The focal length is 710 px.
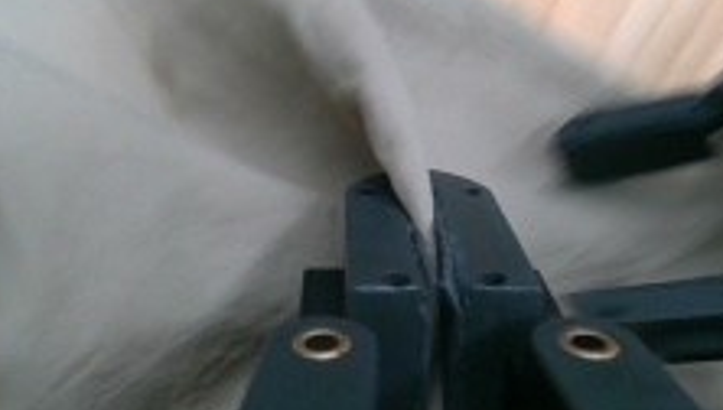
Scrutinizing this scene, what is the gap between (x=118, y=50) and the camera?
7.26 inches

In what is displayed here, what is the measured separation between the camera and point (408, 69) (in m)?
0.207

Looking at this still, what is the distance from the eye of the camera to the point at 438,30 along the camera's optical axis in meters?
0.213

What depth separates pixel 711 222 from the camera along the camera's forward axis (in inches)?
8.12

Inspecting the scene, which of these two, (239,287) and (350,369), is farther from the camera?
(239,287)

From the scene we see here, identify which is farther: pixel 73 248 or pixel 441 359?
pixel 73 248

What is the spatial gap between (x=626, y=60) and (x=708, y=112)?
7.0 centimetres

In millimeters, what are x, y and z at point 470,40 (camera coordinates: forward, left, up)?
(214, -33, 50)

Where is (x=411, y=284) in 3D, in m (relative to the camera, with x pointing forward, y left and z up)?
(0.083, -0.006, -0.009)

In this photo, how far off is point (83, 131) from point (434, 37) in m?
0.105

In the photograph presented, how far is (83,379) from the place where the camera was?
13.1cm

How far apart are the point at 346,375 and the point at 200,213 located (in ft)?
0.341

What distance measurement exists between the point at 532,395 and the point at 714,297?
0.271 feet

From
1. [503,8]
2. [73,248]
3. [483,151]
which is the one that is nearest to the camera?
[73,248]

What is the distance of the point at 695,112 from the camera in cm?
17.4

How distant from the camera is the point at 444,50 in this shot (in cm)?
21.2

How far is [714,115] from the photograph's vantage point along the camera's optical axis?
173mm

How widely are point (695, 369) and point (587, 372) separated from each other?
129 millimetres

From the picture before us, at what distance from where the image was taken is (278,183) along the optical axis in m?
0.173

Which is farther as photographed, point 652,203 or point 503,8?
point 503,8

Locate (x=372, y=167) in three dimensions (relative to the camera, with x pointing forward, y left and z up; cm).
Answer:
(17.5, -0.3, 0.9)

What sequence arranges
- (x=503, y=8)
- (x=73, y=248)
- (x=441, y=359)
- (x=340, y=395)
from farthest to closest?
(x=503, y=8)
(x=73, y=248)
(x=441, y=359)
(x=340, y=395)
